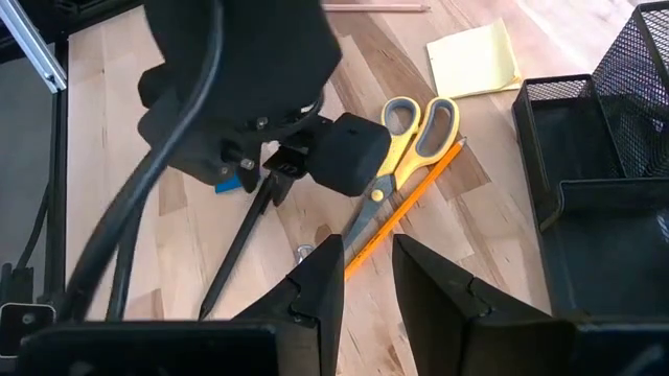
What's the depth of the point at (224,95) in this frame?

16.1cm.

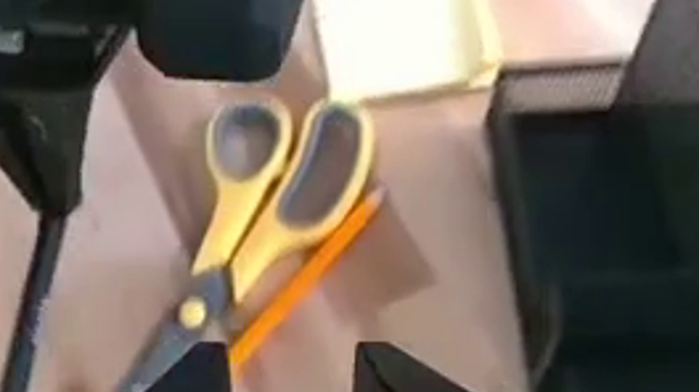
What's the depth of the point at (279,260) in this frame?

35.0cm.

